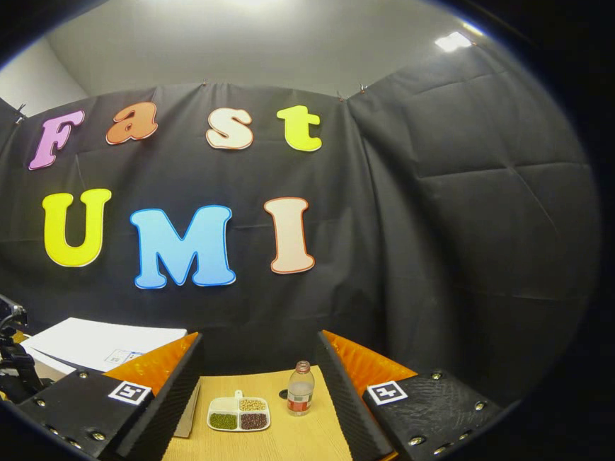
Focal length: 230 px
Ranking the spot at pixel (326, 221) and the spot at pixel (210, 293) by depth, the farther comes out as the spot at pixel (326, 221).
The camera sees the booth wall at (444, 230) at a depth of 61 centimeters.
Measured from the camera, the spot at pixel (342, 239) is 87 centimeters away.
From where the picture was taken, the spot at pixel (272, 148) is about 82 centimeters away.
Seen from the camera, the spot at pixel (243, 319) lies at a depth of 68 centimeters.
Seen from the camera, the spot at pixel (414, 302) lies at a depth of 67 centimeters.
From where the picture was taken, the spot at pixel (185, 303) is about 60 centimeters away.
